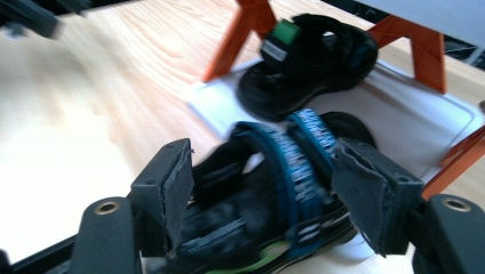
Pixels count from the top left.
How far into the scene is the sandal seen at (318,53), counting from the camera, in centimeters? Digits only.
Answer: 25.2
